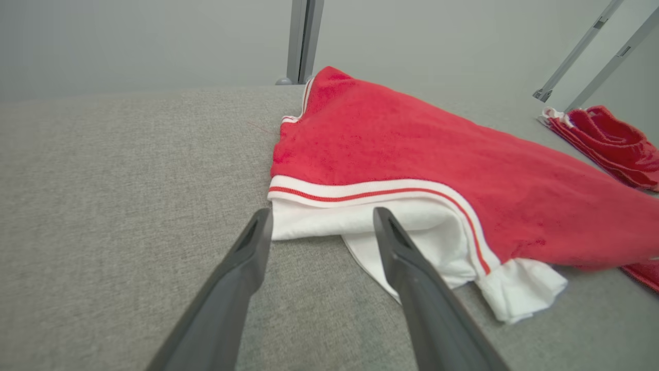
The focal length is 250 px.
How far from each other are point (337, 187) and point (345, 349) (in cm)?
8.6

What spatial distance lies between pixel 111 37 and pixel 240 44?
0.209 m

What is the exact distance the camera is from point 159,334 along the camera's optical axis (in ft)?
0.352

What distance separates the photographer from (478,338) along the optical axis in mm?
56

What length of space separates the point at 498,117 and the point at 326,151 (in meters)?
0.297

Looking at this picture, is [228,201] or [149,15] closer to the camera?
[228,201]

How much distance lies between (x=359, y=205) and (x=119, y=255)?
12.9 cm

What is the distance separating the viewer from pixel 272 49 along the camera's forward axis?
514 mm

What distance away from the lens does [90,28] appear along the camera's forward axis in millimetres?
376

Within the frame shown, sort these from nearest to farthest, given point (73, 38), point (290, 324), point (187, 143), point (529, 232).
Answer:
1. point (290, 324)
2. point (529, 232)
3. point (187, 143)
4. point (73, 38)

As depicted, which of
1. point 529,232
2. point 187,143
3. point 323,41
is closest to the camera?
point 529,232

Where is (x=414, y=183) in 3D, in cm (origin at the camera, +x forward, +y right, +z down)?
(14.4, 4.8, -0.9)

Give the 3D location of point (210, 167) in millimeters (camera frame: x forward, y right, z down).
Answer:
(176, -83, -22)

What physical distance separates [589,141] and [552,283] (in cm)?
30.9

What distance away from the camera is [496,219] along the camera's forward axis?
0.468 feet

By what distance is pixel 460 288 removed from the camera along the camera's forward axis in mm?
149

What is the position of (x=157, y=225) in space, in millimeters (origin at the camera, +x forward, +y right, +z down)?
(140, -97, 15)

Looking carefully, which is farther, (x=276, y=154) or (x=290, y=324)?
(x=276, y=154)

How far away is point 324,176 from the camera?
0.161 m

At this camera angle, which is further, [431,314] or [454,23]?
[454,23]

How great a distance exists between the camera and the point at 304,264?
0.140m

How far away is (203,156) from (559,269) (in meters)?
0.267

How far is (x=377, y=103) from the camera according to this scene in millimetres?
185
